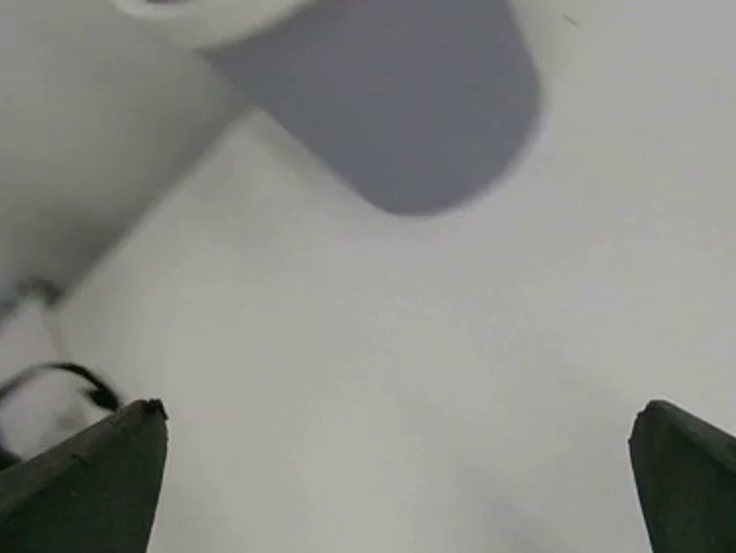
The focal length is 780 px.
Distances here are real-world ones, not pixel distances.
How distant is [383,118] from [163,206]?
40.0 cm

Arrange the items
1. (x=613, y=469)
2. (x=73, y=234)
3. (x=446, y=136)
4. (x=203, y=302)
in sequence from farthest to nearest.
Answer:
(x=73, y=234), (x=203, y=302), (x=446, y=136), (x=613, y=469)

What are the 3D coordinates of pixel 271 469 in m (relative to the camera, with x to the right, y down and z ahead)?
(-0.077, 0.156, 0.621)

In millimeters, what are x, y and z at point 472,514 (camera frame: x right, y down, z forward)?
(70, 161, 513)

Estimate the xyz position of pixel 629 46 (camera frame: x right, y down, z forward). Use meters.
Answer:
(0.217, -0.191, 0.636)

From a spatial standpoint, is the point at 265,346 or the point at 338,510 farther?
the point at 265,346

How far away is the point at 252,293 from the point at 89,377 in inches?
8.05

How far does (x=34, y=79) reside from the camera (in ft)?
2.752

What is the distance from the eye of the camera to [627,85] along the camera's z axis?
0.617 m

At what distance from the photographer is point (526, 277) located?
0.580 m

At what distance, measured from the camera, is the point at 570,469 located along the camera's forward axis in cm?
49.3

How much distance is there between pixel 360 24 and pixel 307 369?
29.3 cm

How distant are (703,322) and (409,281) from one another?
23.7cm

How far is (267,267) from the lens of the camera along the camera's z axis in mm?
736

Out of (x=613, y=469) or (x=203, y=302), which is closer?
(x=613, y=469)

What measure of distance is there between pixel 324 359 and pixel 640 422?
20.14 inches

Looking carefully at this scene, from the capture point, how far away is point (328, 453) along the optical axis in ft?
1.967

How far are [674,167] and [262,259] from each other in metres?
0.380

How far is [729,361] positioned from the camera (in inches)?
18.54

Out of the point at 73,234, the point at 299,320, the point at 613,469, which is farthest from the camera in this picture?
the point at 73,234

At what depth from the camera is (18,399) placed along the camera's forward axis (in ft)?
2.760

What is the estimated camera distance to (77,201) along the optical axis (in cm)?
94.0

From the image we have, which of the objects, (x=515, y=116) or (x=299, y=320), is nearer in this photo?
(x=515, y=116)
